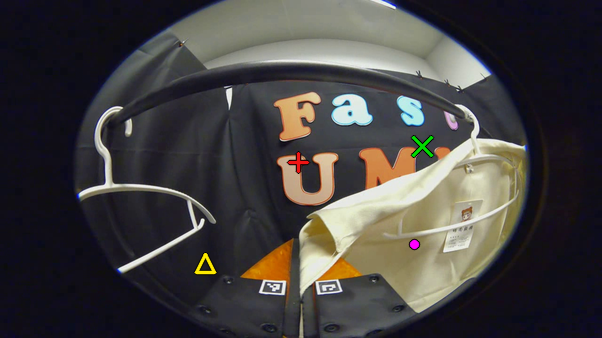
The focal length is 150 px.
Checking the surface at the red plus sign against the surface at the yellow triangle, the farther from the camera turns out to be the surface at the red plus sign.
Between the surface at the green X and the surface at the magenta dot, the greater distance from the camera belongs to the surface at the green X.
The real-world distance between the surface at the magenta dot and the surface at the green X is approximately 897 millimetres.
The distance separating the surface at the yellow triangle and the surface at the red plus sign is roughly 847 millimetres.
